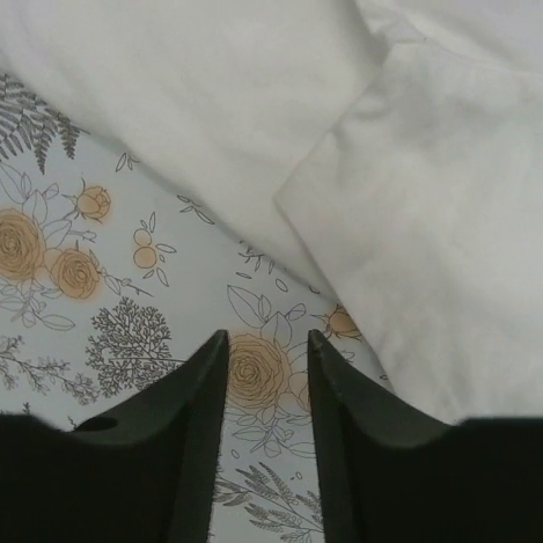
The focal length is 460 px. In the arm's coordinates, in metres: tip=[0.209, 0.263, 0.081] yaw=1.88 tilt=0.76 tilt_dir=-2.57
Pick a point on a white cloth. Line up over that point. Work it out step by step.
White cloth: at (220, 92)
Going straight down, the gripper lands at: (304, 304)
Gap right in the picture ≈ -0.038 m
Gap up in the picture ≈ 0.097 m
Picture right, in the arm's axes = (cos(yaw), sin(yaw)) = (cos(1.88), sin(1.88)) = (-0.304, 0.953)
Picture up, in the arm's axes = (-sin(yaw), cos(yaw)) = (-0.953, -0.304)
Move = gap right · picture right + gap up · picture up = -0.038 · (-0.304, 0.953) + 0.097 · (-0.953, -0.304) = (-0.081, -0.066) m
New position = tip + move = (0.209, 0.263) + (-0.081, -0.066) = (0.128, 0.197) m
Length of the move = √((-0.081)² + (-0.066)²) = 0.104 m
Lined up to begin with (within 0.02 m)? 0.104 ≥ 0.02, so no
